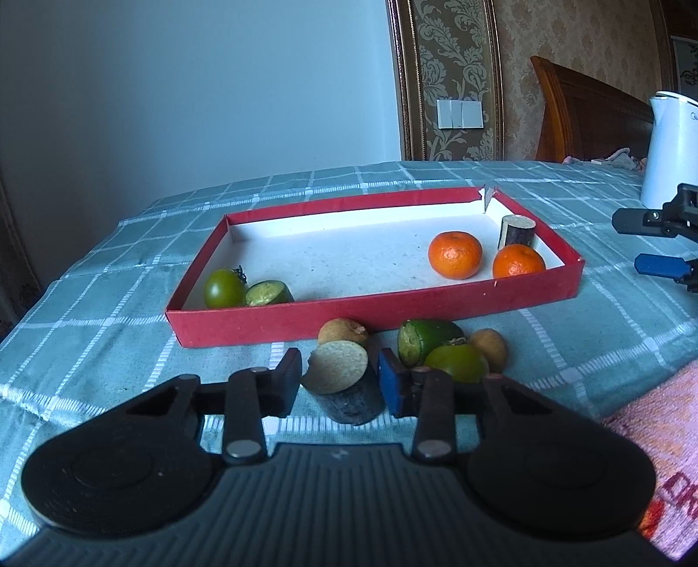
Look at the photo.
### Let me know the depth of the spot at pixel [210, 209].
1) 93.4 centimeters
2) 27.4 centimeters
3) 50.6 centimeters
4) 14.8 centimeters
3

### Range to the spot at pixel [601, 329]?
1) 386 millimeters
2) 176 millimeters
2

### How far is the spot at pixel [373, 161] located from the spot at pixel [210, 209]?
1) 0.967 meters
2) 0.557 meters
2

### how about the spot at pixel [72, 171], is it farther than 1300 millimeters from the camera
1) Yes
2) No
2

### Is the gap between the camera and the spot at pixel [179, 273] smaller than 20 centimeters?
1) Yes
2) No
2

